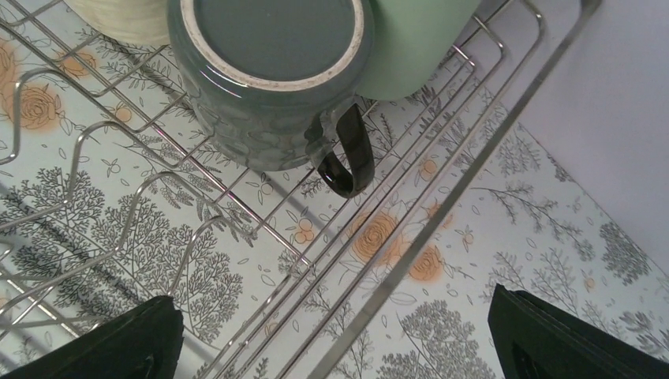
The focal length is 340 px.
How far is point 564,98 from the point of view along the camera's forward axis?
24.3cm

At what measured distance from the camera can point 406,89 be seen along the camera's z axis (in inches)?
8.59

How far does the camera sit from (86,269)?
0.207m

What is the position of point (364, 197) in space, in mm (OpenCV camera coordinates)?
(21, 4, 250)

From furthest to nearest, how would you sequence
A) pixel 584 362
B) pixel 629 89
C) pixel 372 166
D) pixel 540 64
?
1. pixel 540 64
2. pixel 629 89
3. pixel 372 166
4. pixel 584 362

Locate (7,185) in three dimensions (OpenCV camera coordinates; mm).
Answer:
(-200, -5, 205)

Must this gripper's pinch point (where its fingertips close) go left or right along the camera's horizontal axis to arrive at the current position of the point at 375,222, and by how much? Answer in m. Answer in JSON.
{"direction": "right", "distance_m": 0.027}

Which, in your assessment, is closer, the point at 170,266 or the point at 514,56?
the point at 170,266

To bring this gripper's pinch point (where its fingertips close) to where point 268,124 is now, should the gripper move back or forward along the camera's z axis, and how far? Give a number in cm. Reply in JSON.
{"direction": "forward", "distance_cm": 4.4}

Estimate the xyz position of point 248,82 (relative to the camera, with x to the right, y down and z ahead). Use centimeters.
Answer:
(-3.2, -4.1, 12.5)

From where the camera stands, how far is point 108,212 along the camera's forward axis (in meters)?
0.214

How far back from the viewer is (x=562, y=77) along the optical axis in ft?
0.762

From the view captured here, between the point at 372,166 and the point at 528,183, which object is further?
the point at 528,183

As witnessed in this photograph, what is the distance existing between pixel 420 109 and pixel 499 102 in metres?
0.074

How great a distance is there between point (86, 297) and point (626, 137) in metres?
0.368

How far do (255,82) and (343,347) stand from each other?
0.185m

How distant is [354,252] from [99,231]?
166 mm

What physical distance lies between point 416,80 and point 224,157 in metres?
0.137

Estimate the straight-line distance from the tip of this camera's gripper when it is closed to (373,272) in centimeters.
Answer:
15.3

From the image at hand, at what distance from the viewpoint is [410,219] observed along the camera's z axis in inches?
10.03

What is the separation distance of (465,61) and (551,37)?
0.060m

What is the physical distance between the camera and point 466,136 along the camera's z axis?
0.271m

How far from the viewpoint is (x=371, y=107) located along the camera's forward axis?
0.258 metres

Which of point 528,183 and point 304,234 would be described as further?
point 528,183

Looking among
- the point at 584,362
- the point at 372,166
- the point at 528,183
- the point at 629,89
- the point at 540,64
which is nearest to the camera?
the point at 584,362

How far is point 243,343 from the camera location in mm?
219

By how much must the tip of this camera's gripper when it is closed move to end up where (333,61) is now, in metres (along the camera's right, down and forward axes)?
(-0.003, -0.086, 0.039)
